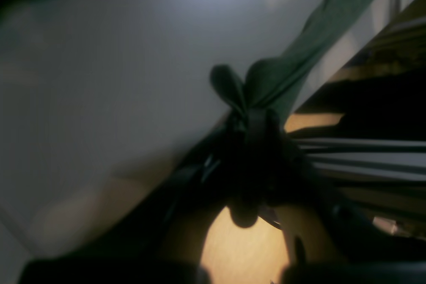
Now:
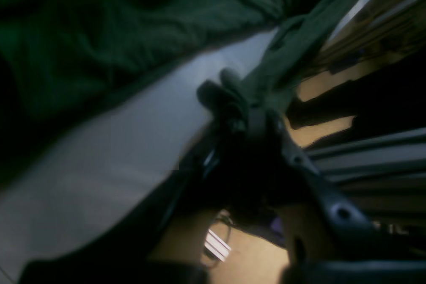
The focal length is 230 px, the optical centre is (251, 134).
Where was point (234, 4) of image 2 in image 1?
out of view
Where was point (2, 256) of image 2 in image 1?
[14, 186]
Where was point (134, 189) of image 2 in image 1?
[200, 131]
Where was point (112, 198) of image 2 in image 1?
[174, 135]
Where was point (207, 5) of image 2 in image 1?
out of view
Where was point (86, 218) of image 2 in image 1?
[140, 154]
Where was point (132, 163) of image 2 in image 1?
[203, 95]
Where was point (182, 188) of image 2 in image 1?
on the gripper
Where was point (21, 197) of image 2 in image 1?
[57, 100]
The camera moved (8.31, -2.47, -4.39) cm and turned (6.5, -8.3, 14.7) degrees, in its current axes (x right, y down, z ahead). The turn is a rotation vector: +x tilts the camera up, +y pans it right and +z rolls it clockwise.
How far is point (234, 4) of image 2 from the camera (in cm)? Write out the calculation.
In image 1: out of view, so can't triangulate
Depth ≈ 26.6 cm
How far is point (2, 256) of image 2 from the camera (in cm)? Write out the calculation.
In image 1: (14, 186)
Lens distortion: too large to triangulate
Depth ≈ 13.2 cm
